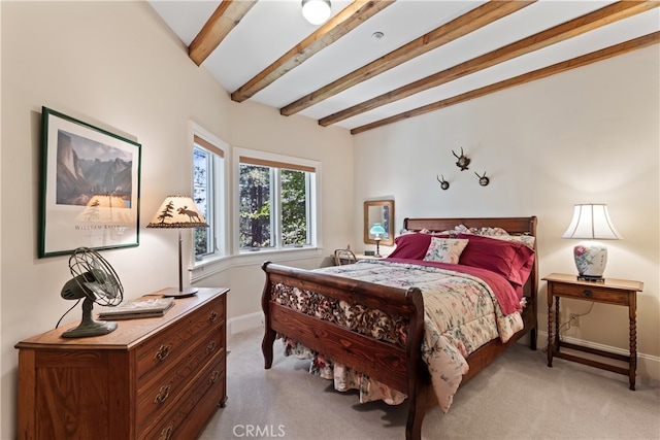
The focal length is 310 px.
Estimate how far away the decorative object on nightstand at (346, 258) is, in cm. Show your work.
Edges: (333, 258), (357, 258)
Real size ≈ 36.1 cm
Apparent size = 357 - 333 = 24 px
Depth = focal length * real size / apparent size = 310 * 36.1 / 24 = 466.3 cm
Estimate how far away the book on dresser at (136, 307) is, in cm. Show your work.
Edges: (101, 312), (172, 306)
Real size ≈ 36.2 cm
Apparent size = sqrt((172 - 101)^2 + (312 - 306)^2) = 71 px
Depth = focal length * real size / apparent size = 310 * 36.2 / 71 = 158.1 cm
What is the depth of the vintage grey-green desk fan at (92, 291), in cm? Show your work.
Edges: (88, 247), (88, 337)
Real size ≈ 39.5 cm
Apparent size = 337 - 247 = 90 px
Depth = focal length * real size / apparent size = 310 * 39.5 / 90 = 136.1 cm
